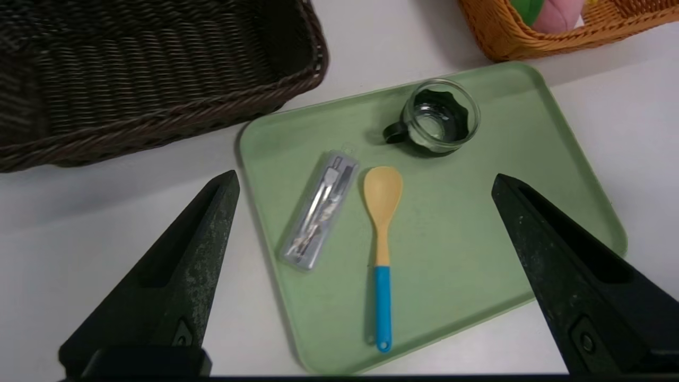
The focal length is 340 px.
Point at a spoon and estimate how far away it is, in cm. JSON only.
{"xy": [383, 184], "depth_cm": 36.1}
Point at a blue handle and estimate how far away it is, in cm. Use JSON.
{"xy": [383, 277], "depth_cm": 32.6}
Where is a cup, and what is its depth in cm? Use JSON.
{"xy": [439, 110], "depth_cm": 39.0}
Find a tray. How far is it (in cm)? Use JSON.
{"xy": [458, 277], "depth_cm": 35.1}
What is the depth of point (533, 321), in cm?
35.0
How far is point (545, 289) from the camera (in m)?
0.095
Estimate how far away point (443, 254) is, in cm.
35.6
